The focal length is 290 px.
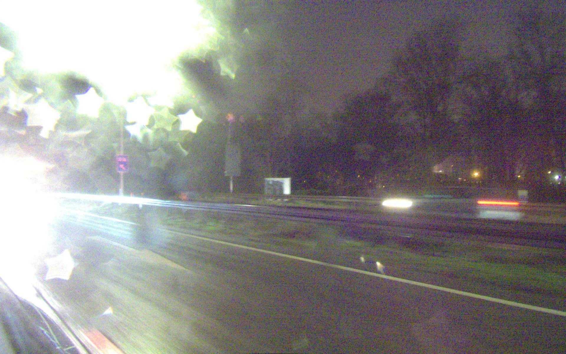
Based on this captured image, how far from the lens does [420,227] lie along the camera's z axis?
5.49 m

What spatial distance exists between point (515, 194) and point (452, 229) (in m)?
6.53

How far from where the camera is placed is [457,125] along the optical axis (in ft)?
69.9

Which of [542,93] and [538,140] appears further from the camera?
[538,140]

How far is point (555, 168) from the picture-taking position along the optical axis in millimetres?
23160

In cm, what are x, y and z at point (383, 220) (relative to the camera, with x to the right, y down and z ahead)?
(211, 86, 590)

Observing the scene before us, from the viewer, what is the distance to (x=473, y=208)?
10353mm

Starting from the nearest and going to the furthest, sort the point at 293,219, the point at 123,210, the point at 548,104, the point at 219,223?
the point at 293,219, the point at 219,223, the point at 123,210, the point at 548,104

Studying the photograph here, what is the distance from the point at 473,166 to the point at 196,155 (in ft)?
93.1

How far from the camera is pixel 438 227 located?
17.4ft

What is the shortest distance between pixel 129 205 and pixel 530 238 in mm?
15899

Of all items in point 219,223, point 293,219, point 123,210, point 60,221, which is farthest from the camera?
point 123,210

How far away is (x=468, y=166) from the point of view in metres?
19.0

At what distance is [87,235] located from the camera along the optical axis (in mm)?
8516

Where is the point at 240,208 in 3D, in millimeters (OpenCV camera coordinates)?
(-1125, 940, 8766)

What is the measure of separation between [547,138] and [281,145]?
21.0 m

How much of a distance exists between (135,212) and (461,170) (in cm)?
1834

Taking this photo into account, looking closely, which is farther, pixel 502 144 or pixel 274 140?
pixel 502 144

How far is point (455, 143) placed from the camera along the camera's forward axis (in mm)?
18787

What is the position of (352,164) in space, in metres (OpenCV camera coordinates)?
(9.25, -1.38, 36.89)

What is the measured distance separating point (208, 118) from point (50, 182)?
207 ft

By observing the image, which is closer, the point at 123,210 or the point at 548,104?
the point at 123,210

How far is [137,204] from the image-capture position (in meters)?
13.8
